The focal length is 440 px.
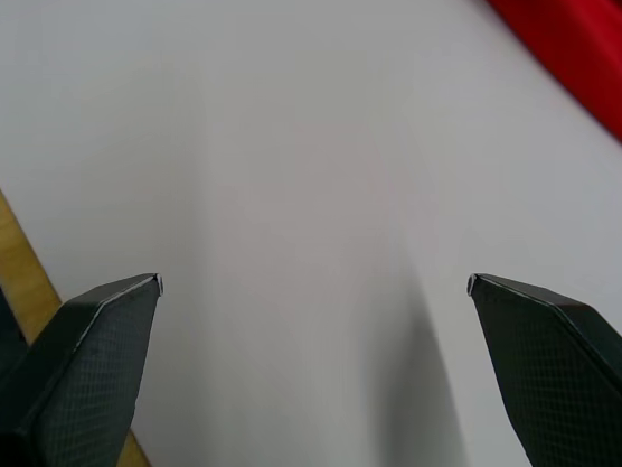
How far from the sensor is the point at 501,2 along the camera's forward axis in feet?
0.656

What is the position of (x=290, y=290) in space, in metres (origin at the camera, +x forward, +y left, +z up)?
(0.111, 0.005, -0.014)

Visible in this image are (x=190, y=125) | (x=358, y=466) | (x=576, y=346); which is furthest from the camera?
(x=190, y=125)

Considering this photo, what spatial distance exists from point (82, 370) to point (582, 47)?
0.216 metres

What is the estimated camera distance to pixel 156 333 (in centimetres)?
9.8

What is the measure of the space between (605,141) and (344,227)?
0.117 m

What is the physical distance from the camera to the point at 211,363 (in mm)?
96

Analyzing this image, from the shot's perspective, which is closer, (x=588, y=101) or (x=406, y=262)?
(x=406, y=262)

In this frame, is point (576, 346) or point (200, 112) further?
point (200, 112)

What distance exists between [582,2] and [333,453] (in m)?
0.210

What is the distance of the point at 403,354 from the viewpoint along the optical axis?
0.106 metres

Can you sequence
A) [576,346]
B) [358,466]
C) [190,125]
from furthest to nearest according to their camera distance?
[190,125], [358,466], [576,346]

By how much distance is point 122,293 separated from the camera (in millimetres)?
79

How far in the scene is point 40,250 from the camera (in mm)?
104

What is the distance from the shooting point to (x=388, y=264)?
120 millimetres

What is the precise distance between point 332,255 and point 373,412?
0.041 m

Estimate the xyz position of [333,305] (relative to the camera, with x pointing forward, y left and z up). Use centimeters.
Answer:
(11.0, -0.6, -1.8)

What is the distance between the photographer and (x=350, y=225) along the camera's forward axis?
0.124 meters

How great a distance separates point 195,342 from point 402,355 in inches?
1.93

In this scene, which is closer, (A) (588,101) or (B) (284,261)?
(B) (284,261)

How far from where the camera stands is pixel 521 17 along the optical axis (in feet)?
0.641

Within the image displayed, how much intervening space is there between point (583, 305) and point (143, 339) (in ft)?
0.267

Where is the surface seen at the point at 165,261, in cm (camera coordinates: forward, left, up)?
(10.8, 3.6, -0.7)
